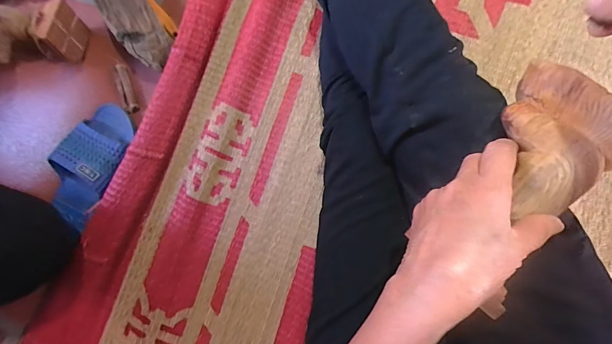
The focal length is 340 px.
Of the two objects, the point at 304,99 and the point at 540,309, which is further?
the point at 304,99

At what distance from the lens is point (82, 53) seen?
0.520 m

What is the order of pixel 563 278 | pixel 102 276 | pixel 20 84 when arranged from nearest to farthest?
pixel 563 278, pixel 102 276, pixel 20 84

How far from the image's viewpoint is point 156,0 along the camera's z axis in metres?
0.526

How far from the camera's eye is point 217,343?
1.578ft

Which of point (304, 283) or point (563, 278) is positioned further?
point (304, 283)

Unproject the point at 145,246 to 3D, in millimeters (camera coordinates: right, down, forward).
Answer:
(-233, 109, 500)

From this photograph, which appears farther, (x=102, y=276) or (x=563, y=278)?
(x=102, y=276)

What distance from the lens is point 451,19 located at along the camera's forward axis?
0.497 meters

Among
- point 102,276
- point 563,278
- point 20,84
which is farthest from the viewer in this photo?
point 20,84

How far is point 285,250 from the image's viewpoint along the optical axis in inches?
19.12

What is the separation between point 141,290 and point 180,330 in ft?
0.261

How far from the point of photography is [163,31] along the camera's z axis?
487mm

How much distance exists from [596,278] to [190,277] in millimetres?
462

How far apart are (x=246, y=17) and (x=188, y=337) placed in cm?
46.8

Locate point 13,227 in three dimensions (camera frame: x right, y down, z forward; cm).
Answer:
(-41.3, 7.9, 48.8)

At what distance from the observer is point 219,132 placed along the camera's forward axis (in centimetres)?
49.5

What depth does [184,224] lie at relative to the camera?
48.9cm

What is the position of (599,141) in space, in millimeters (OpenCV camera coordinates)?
(210, -22, 247)

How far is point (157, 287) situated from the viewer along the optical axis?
1.600 ft

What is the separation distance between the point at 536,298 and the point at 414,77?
22.4cm

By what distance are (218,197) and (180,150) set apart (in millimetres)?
91

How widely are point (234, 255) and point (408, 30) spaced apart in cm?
36.6
